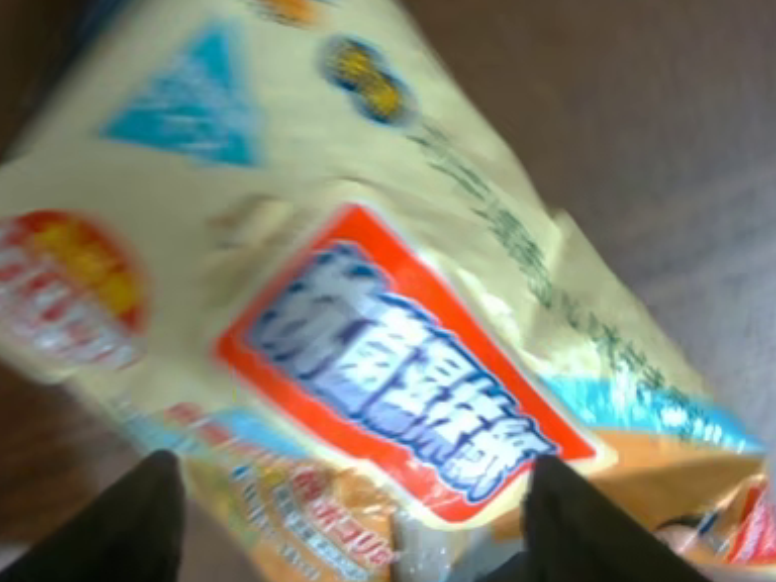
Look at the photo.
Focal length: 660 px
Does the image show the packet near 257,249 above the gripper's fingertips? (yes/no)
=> yes
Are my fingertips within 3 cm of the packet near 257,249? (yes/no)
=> no
